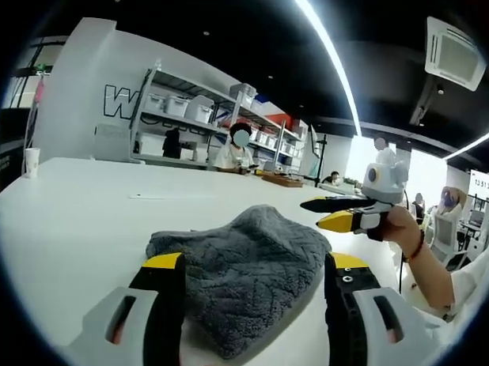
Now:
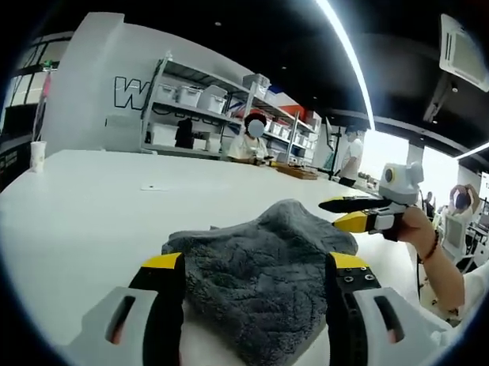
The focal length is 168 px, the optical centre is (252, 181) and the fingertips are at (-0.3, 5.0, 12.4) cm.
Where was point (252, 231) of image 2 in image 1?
[225, 233]
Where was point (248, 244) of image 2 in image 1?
[220, 244]
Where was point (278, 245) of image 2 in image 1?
[247, 245]
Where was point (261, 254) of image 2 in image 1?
[230, 252]
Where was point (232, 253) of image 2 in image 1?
[205, 250]
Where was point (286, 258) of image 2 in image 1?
[254, 256]
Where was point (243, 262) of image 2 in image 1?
[214, 258]
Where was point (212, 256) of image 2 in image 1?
[187, 253]
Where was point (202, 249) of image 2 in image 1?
[179, 246]
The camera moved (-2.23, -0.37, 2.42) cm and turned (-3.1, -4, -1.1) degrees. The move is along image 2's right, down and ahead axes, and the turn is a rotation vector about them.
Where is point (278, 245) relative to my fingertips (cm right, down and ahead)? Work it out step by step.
Same point in image 1: (247, 245)
Lens distortion: too large to triangulate
Depth ≈ 17.6 cm
Right of the camera ≈ 2.8 cm
Down from the camera ≈ 7.1 cm
From the fingertips = (right, down, depth) - fingertips = (2.8, 7.1, 17.6) - (-0.3, 5.0, 12.4) = (3.1, 2.1, 5.2) cm
Would closing now pinch that exact spot? no
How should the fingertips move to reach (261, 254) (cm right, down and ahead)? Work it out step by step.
Same point in image 1: (230, 252)
Lens distortion: too large to triangulate
Depth ≈ 15.8 cm
Right of the camera ≈ 0.9 cm
Down from the camera ≈ 7.4 cm
From the fingertips = (right, down, depth) - fingertips = (0.9, 7.4, 15.8) - (-0.3, 5.0, 12.4) = (1.2, 2.4, 3.4) cm
Would closing now pinch that exact spot? no
